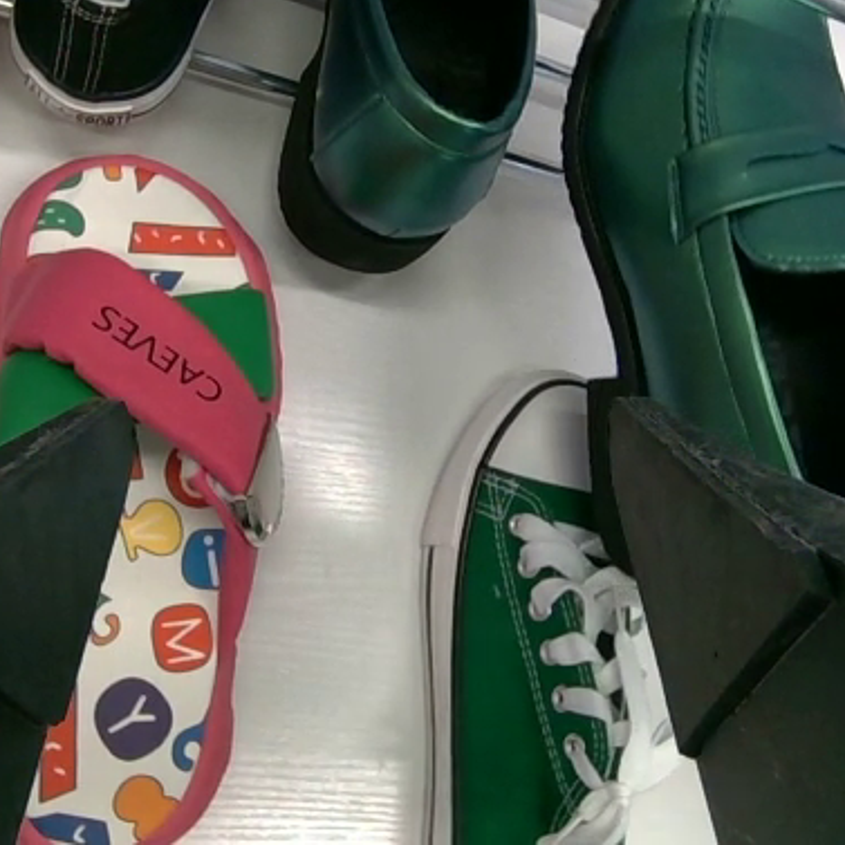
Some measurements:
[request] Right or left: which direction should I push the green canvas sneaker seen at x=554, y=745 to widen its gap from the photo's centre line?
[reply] right
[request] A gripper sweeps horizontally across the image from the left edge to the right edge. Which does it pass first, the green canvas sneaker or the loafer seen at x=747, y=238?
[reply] the green canvas sneaker
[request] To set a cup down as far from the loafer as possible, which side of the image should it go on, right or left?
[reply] left
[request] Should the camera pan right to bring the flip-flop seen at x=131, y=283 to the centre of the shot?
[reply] no
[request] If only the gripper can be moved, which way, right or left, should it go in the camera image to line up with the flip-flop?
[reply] left
